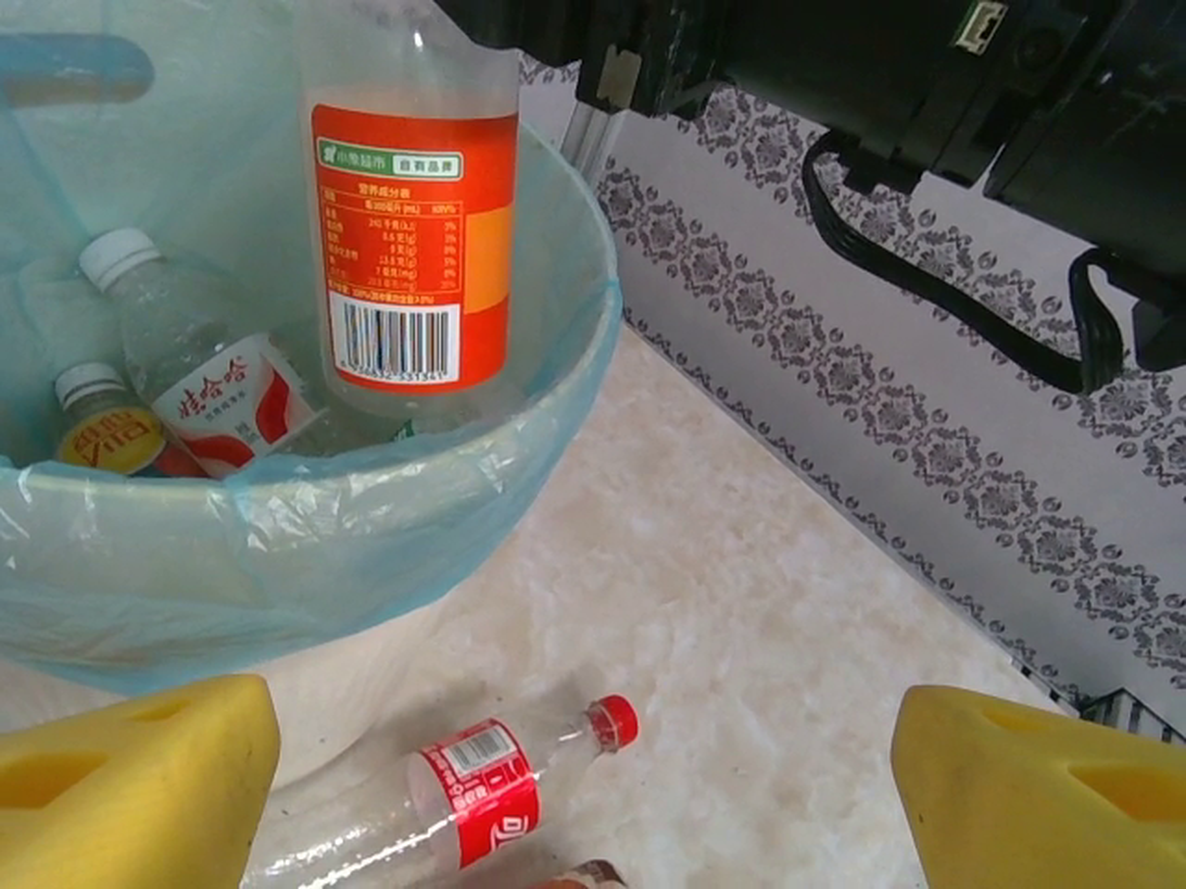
**How long is the orange-label bottle at pixel (414, 193) at its longest point?
a: 7.5 cm b: 12.6 cm**
a

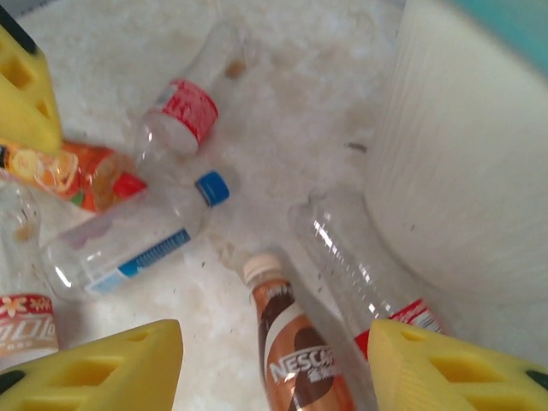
**How long is the bottle at pixel (99, 254) at its longest point?
a: 7.9 cm b: 3.7 cm c: 35.1 cm d: 16.6 cm**
d

